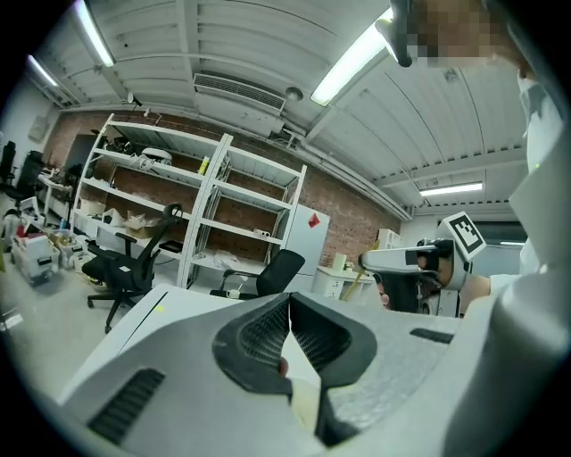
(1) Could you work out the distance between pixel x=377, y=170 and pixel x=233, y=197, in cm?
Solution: roughly 290.6 cm
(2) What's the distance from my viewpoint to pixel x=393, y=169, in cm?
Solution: 218.8 cm or so.
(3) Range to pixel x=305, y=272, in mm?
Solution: 1723 mm.
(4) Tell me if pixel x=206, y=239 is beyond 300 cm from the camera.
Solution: no
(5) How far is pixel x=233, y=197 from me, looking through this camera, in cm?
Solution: The depth is 191.8 cm.
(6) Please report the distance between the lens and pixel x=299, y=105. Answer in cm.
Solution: That's 155.6 cm.
